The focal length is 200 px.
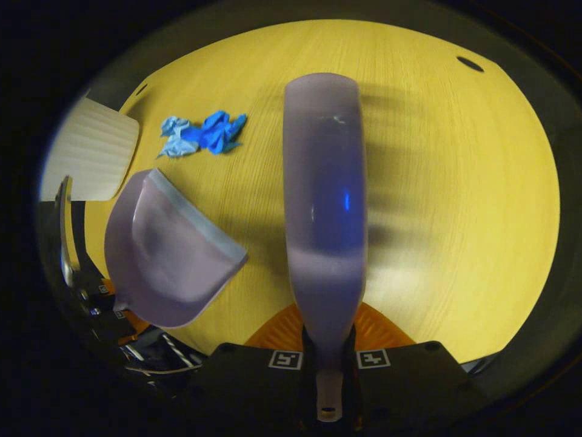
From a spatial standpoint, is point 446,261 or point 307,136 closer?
point 307,136

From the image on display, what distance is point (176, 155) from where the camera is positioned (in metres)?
0.212

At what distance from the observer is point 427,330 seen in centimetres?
13.0

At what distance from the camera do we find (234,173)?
0.190m

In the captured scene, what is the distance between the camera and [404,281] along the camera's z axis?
0.462 feet

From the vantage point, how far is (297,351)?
7.5cm

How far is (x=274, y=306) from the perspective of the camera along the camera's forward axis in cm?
18.0

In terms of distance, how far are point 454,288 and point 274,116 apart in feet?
0.827

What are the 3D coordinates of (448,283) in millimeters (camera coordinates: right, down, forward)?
(138, 62, 126)

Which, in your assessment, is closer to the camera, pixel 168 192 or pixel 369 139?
pixel 369 139

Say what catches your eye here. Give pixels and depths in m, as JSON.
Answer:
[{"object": "dustpan", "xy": [167, 261], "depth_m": 0.212}, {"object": "light blue wad", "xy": [175, 138], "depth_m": 0.204}, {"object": "dark blue wad", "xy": [216, 130], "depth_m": 0.189}, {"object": "grey broom", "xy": [325, 194], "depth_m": 0.077}]

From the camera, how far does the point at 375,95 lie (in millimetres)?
146

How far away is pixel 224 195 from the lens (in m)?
0.194

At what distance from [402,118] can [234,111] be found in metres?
0.175

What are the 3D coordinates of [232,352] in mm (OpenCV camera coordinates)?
(-29, 65, 66)

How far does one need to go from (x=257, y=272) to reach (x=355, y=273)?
0.124 m

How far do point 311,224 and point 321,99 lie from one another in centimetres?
6.4
